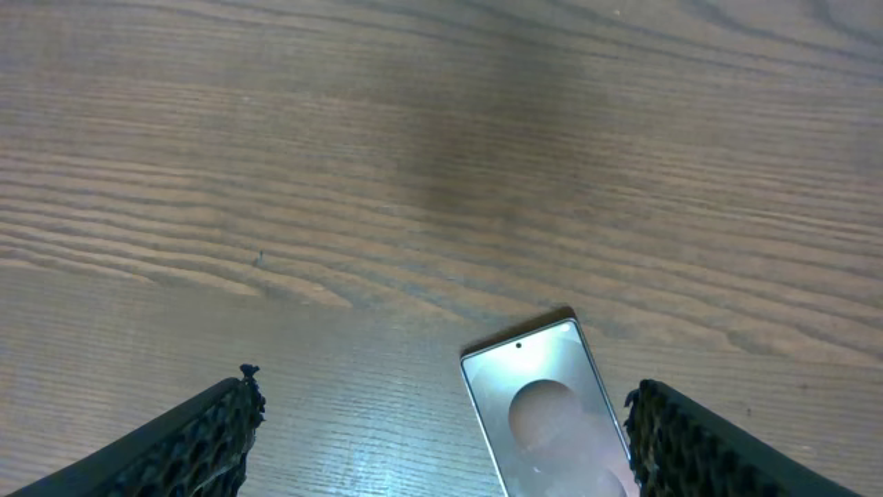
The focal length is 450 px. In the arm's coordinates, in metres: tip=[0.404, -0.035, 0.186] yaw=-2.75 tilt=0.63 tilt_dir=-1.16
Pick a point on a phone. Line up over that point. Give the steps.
Phone: pixel (544, 409)
Where the gripper would land: (446, 353)
Gap right in the image ≈ 0.060 m
Gap up in the image ≈ -0.032 m
Image right, in the arm's axes = (cos(yaw), sin(yaw)) = (cos(-2.75), sin(-2.75)) = (-0.924, -0.382)
Image up, in the arm's axes = (-sin(yaw), cos(yaw)) = (0.382, -0.924)
Move = gap right × image right + gap up × image up = 0.060 × (-0.924, -0.382) + (-0.032) × (0.382, -0.924) = (-0.068, 0.007) m
Goal = tip + move = (0.404, -0.035) + (-0.068, 0.007) = (0.336, -0.028) m
Distance to move = √((-0.068)² + 0.007²) = 0.068 m
Lined up before the move (within 0.02 m)? 0.068 ≥ 0.02, so no
